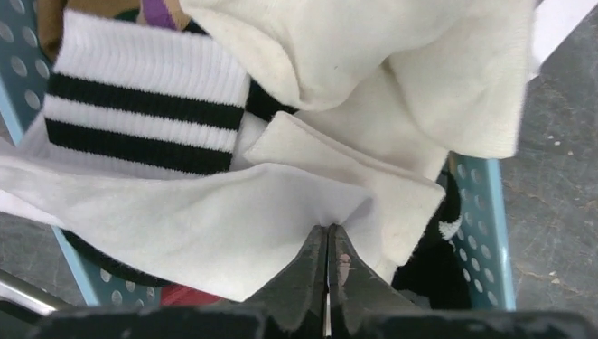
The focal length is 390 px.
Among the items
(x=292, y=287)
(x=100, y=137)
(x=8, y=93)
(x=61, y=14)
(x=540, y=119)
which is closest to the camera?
(x=292, y=287)

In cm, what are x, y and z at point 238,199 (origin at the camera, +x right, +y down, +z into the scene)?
(-2.1, 1.1, 14.2)

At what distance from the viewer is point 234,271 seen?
0.485 feet

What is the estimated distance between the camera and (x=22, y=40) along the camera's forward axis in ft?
0.627

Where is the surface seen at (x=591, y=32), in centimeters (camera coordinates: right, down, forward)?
(20.2, -9.5, 25.5)

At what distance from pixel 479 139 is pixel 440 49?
3.9cm

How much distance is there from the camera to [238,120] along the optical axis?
0.477ft

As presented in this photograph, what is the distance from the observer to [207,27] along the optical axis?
139mm

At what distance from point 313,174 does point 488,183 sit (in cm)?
10.1

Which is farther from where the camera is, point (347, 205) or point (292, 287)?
point (347, 205)

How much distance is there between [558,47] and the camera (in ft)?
0.840

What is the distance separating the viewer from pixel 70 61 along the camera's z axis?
0.502ft

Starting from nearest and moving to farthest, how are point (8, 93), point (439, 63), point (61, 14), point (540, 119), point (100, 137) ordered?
point (439, 63), point (100, 137), point (8, 93), point (61, 14), point (540, 119)

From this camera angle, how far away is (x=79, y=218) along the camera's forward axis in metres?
0.142

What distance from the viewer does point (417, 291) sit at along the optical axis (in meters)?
0.212

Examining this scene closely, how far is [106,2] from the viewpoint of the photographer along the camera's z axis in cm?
20.3

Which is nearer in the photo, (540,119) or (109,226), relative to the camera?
(109,226)

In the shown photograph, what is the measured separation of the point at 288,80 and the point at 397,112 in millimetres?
44

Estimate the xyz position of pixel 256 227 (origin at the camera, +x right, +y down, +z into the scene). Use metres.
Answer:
(-0.015, 0.021, 0.143)

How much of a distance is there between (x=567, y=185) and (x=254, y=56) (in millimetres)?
260

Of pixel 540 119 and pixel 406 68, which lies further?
pixel 540 119

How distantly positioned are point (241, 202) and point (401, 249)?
0.234 feet

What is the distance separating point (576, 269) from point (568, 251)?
1.8cm
